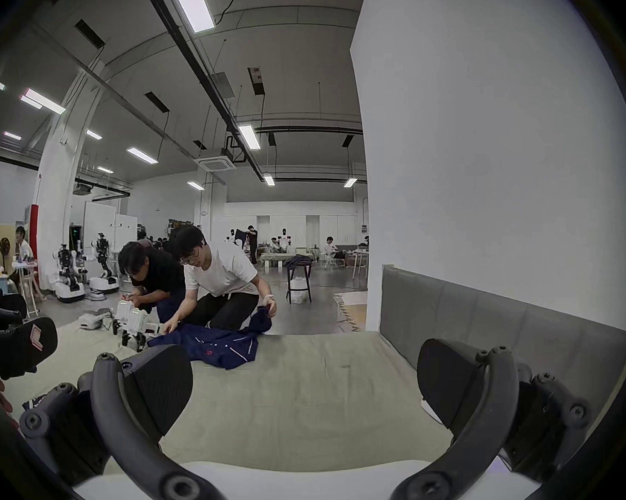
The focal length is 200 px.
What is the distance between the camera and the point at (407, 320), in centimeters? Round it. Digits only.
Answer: 76
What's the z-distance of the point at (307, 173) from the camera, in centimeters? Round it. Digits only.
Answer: 900
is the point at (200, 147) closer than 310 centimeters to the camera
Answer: no
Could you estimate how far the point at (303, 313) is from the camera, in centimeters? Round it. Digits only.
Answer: 276
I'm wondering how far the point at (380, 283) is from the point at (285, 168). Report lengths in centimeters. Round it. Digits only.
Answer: 886
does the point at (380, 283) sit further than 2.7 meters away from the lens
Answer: no
